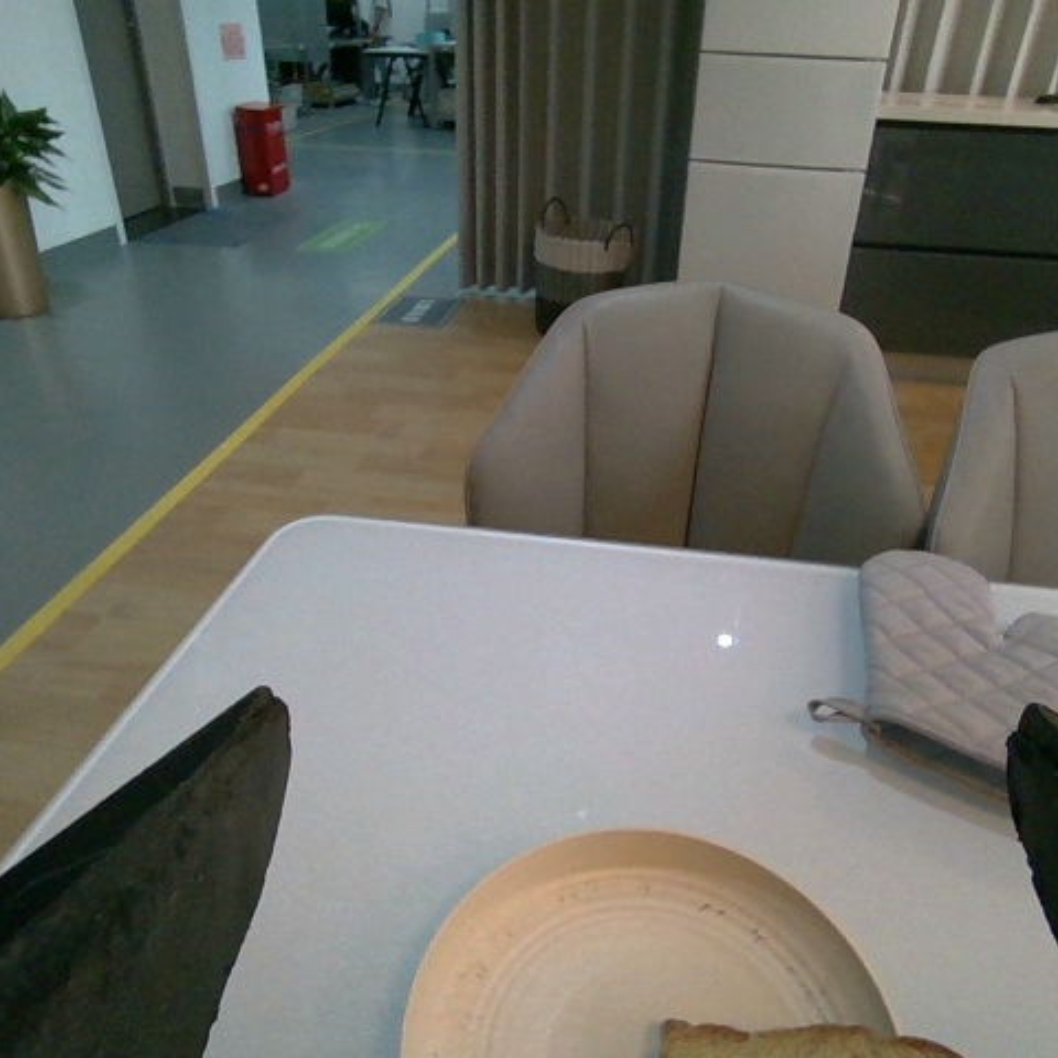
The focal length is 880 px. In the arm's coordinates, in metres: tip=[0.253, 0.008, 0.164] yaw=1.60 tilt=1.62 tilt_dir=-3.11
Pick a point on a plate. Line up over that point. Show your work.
Plate: at (587, 951)
Spot straight below the gripper: below the picture
Gap right in the picture: about 0.013 m
Gap up in the picture: about 0.218 m
Picture right, in the arm's axes = (cos(yaw), sin(yaw)) = (cos(1.60), sin(1.60)) = (-0.029, 1.000)
Picture up, in the arm's axes = (-sin(yaw), cos(yaw)) = (-1.000, -0.029)
Move = gap right * picture right + gap up * picture up = 0.013 * (-0.029, 1.000) + 0.218 * (-1.000, -0.029) = (-0.218, 0.007) m
New position = tip + move = (0.253, 0.008) + (-0.218, 0.007) = (0.035, 0.015) m
Distance to move = sqrt((-0.218)^2 + 0.007^2) = 0.218 m
Already lined up (within 0.02 m)? 0.218 >= 0.02, so no
